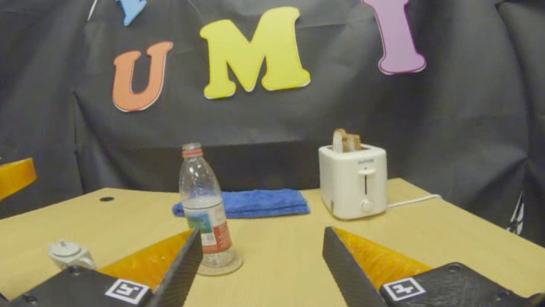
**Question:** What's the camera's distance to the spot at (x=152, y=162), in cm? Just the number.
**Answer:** 82.2

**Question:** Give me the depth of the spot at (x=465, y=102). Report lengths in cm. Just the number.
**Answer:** 56.9

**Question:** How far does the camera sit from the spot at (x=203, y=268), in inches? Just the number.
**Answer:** 13.5

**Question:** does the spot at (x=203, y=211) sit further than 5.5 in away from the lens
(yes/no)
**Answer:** Yes

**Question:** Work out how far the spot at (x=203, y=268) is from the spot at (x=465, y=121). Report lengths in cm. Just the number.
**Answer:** 81.1

